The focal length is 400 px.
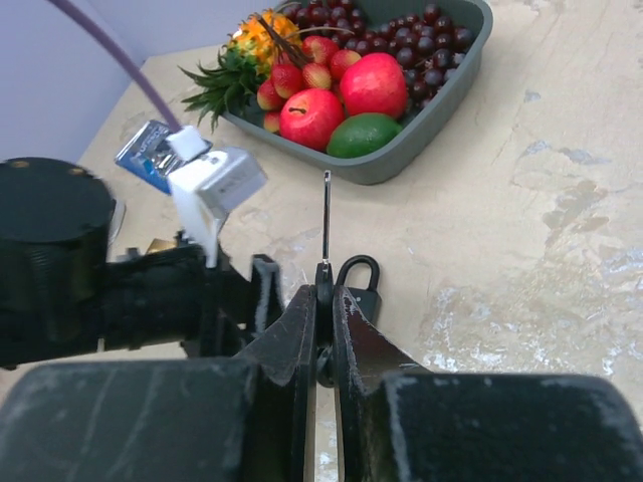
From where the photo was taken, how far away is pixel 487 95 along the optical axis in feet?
1.44

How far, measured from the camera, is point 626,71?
38.7 cm

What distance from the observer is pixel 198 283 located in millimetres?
256

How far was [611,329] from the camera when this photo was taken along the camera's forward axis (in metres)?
0.29

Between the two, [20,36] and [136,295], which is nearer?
[136,295]

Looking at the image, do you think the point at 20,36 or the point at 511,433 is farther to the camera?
the point at 20,36

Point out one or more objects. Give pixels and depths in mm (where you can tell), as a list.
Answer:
- padlock (361,286): 391 mm
- key (327,216)

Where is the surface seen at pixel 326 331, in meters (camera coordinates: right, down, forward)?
(-0.001, 0.026, 0.121)

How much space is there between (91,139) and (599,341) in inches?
35.23

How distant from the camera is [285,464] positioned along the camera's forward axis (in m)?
0.06

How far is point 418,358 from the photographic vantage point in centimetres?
33.8

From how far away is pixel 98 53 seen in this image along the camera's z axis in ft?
2.59

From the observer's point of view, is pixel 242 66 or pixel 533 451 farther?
pixel 242 66

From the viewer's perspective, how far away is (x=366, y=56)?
0.43 meters

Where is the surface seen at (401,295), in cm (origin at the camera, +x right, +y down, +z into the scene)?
(6.7, 4.5, 37.0)

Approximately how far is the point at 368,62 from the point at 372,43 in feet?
0.33

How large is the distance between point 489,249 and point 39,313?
33.4 cm

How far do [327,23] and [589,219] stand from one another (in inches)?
16.32
